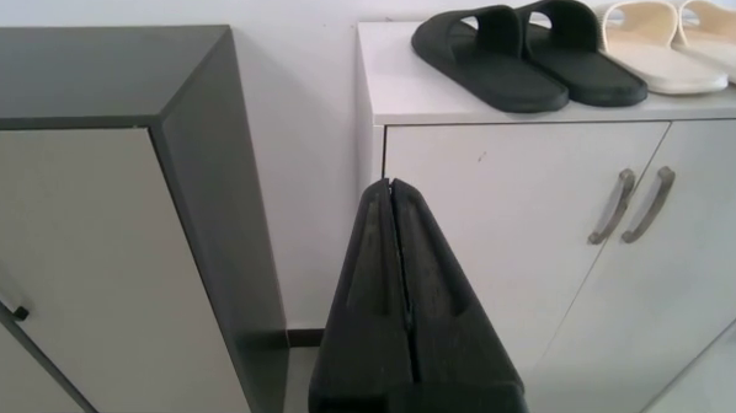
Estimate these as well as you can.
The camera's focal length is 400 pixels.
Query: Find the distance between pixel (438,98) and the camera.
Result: Around 0.344 m
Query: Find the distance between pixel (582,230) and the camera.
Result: Around 0.429 m
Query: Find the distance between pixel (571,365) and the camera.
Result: Around 0.610 m
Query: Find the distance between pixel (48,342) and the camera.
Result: Around 0.463 m
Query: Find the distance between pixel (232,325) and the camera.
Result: Around 0.480 m
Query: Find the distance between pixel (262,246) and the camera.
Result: Around 0.654 m
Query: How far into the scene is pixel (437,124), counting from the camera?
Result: Around 0.336 m
